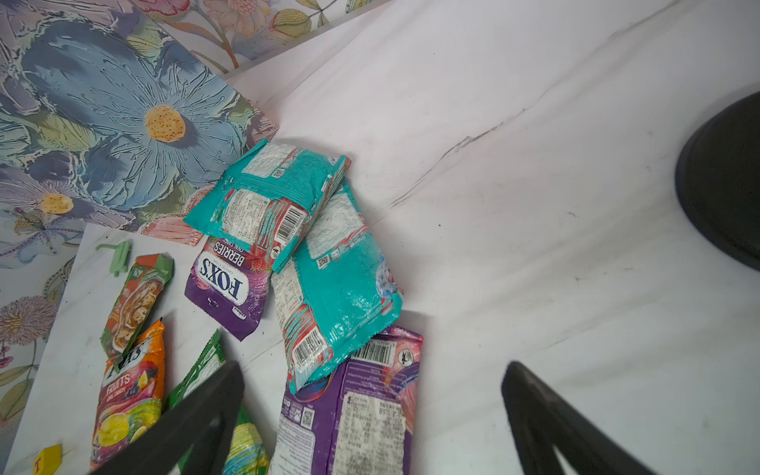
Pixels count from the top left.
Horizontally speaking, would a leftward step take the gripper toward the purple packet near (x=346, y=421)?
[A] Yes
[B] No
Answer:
A
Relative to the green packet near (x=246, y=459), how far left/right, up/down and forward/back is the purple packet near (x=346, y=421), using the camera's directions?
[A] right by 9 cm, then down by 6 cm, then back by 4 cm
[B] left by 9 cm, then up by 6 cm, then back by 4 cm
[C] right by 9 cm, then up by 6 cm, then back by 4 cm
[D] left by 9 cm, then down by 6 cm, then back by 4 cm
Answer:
C
